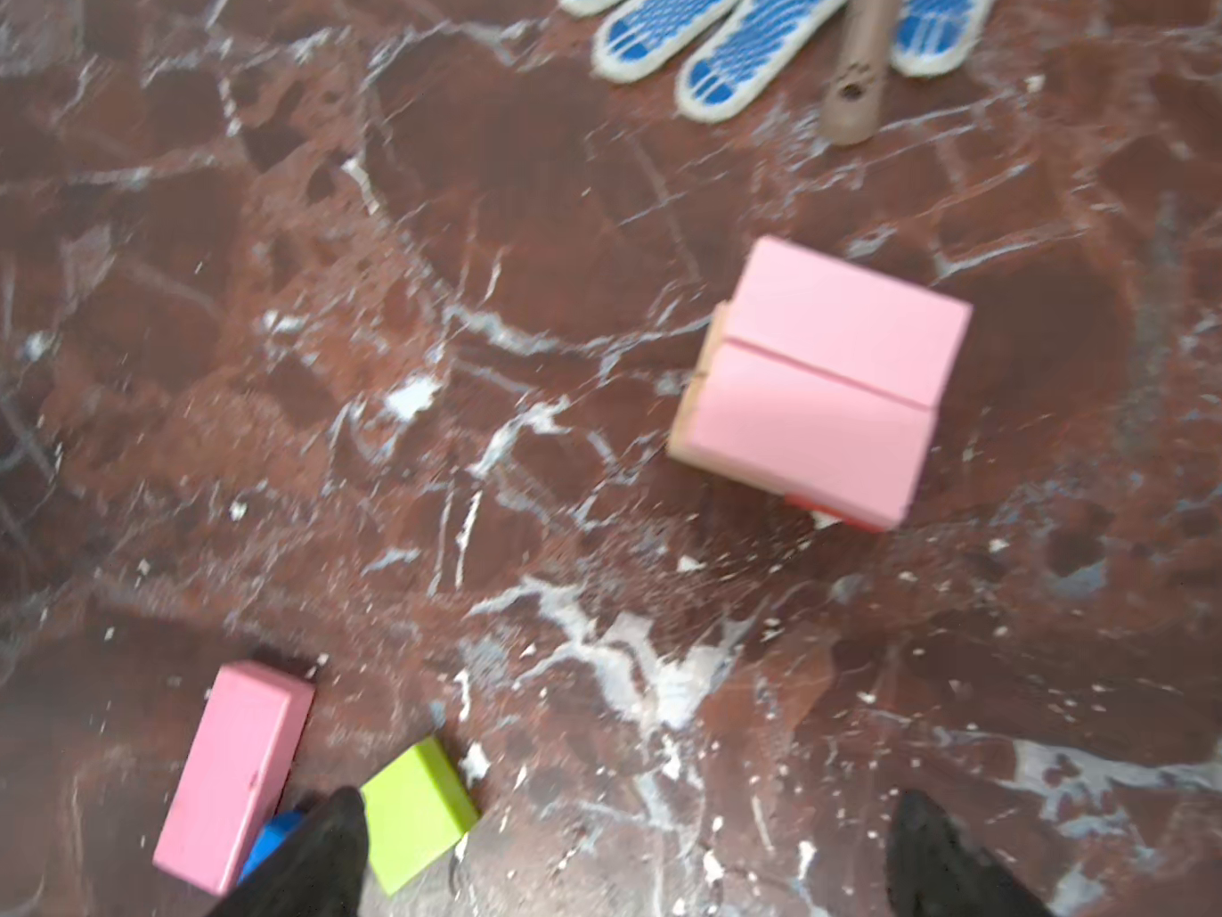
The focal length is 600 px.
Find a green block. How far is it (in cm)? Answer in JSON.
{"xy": [419, 811], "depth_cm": 18.8}
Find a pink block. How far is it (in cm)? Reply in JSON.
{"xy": [259, 703], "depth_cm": 20.2}
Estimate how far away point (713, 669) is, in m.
0.198
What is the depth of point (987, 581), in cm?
19.1
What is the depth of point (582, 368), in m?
0.222
